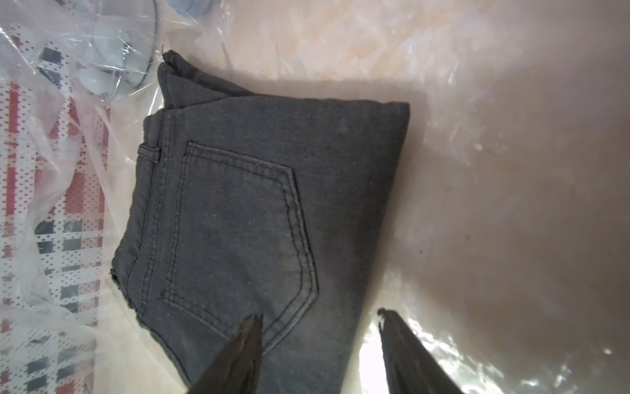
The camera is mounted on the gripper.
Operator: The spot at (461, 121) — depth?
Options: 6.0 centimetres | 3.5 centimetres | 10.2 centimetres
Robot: 10.2 centimetres
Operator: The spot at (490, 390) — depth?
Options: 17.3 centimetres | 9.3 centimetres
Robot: 9.3 centimetres
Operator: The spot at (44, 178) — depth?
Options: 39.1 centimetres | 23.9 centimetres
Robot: 39.1 centimetres
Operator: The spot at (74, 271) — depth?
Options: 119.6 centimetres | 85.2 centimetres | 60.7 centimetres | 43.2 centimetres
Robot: 43.2 centimetres
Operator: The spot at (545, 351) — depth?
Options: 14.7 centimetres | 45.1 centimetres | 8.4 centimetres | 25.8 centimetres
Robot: 8.4 centimetres
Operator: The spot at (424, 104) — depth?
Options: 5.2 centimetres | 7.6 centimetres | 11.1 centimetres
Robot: 11.1 centimetres
